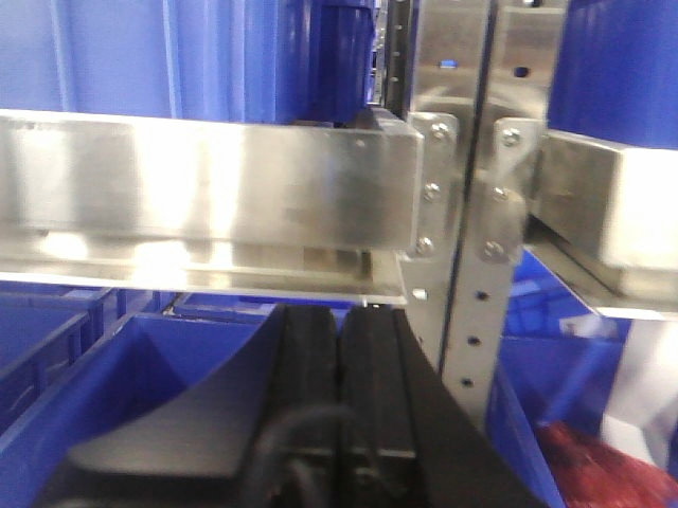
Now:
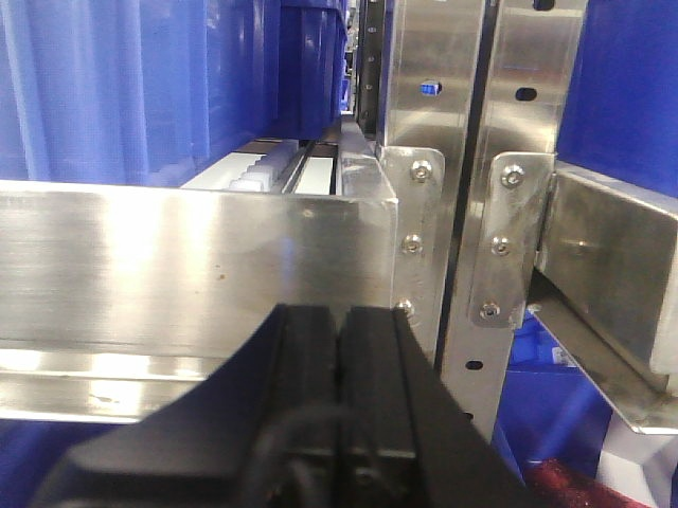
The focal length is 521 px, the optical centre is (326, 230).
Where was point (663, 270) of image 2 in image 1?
[613, 193]
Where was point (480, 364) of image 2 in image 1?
[486, 295]
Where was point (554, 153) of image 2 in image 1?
[545, 120]
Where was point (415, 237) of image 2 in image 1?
[434, 186]
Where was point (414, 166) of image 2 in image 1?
[434, 128]
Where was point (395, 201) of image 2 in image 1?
[420, 138]
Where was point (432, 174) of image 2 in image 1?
[448, 135]
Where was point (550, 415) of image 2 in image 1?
[556, 381]
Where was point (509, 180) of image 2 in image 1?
[508, 140]
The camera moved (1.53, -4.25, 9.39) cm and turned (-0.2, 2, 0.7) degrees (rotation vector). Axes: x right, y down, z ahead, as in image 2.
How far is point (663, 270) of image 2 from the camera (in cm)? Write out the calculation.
Same point in image 1: (613, 193)
Lens distortion: small
Corrected for the turn = (613, 193) rotated by (0.2, -2, -0.7) degrees = (589, 189)
Disparity in y = 189 − 270 = -81 px
Pixels from centre = 189 − 230 = -41 px
Depth = (focal length × move down − pixels from centre × move ahead) / disparity = (521 × (-4.25) − (-41) × 9.39) / (-81) = (-2214.25 − (-384.99)) / (-81) = -1829.26 / (-81) = 22.6 cm
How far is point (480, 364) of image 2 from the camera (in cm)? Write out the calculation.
Same point in image 1: (486, 295)
Lens distortion: small
Corrected for the turn = (486, 295) rotated by (0.2, -2, -0.7) degrees = (467, 291)
Disparity in y = 291 − 364 = -73 px
Pixels from centre = 291 − 230 = 61 px
Depth = (focal length × move down − pixels from centre × move ahead) / disparity = (521 × (-4.25) − 61 × 9.39) / (-73) = (-2214.25 − 572.79) / (-73) = -2787.04 / (-73) = 38.2 cm
